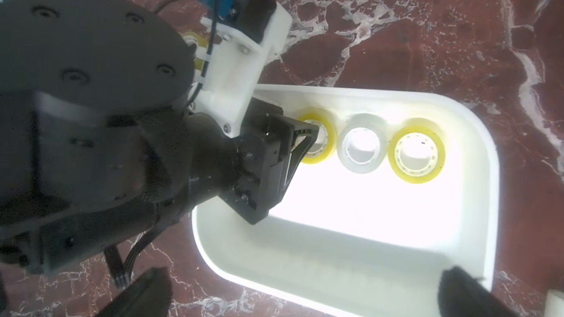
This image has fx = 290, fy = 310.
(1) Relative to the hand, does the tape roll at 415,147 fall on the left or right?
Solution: right
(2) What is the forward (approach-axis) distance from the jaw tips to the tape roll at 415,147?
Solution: 16.2 centimeters
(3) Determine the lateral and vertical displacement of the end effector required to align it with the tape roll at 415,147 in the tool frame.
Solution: 10.2 centimeters right; 5.1 centimeters down
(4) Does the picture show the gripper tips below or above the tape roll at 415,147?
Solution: below
